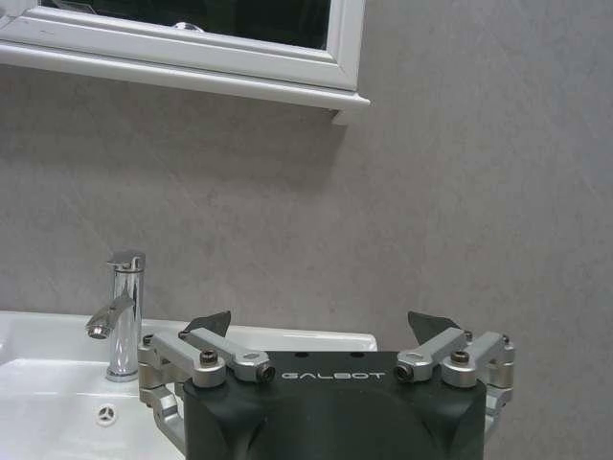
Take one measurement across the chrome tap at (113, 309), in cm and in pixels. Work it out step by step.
Actual size ~ 19.4 cm
Edge pixels: (109, 380), (118, 252)
Size in pixels = sqrt((118 - 109)**2 + (380 - 252)**2) = 128 px
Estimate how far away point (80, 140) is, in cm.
60.1
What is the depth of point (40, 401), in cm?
50.3
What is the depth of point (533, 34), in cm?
68.2
